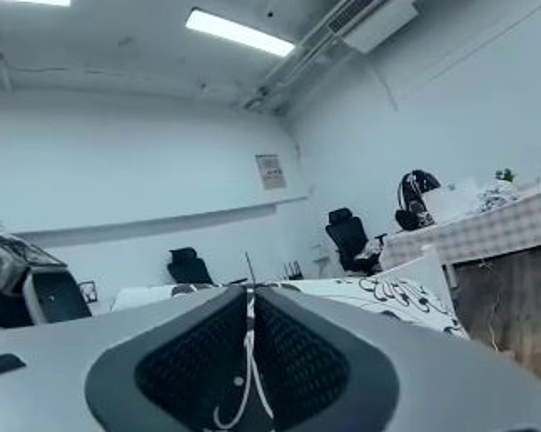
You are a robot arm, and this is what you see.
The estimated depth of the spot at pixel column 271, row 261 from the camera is 346.4 centimeters.
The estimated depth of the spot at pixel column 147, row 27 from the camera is 196.5 centimeters.
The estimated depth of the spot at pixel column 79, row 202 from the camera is 213.0 centimeters.
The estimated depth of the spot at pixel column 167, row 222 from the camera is 273.2 centimeters.
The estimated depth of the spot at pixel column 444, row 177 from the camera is 260.9 centimeters.
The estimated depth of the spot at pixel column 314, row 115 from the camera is 375.4 centimeters.
